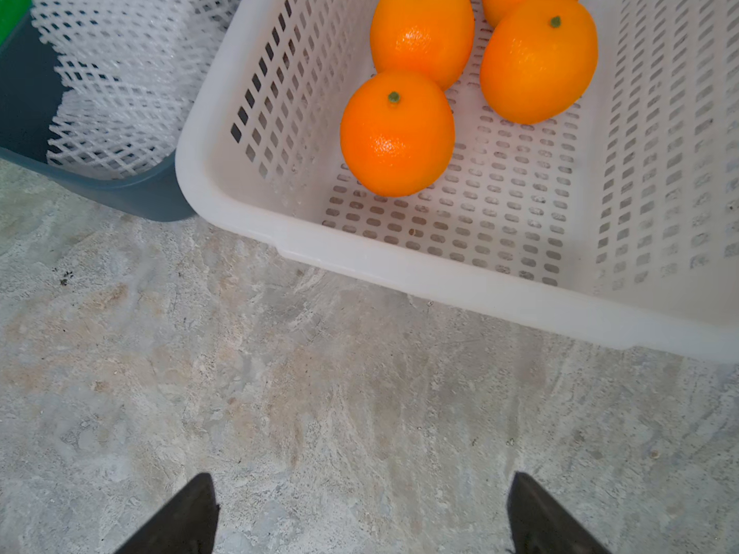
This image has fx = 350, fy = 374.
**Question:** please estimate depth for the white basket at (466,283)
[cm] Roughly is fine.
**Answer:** Approximately 14 cm

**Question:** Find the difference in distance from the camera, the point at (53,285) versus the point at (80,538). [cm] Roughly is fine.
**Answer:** Approximately 5 cm

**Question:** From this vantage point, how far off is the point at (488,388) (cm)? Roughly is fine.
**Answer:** Approximately 23 cm

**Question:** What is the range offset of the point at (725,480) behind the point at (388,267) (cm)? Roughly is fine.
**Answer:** Approximately 7 cm

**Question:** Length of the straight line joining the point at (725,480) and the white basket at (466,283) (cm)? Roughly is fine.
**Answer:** Approximately 22 cm

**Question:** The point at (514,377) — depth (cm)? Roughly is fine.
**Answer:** Approximately 23 cm

